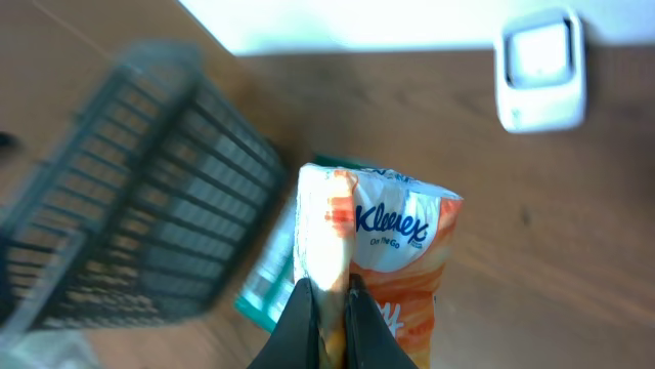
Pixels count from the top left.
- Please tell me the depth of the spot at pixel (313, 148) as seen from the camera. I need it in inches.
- I'd estimate 25.0 inches.
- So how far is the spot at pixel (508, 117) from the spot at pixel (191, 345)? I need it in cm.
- Around 62.0 centimeters, point to point.
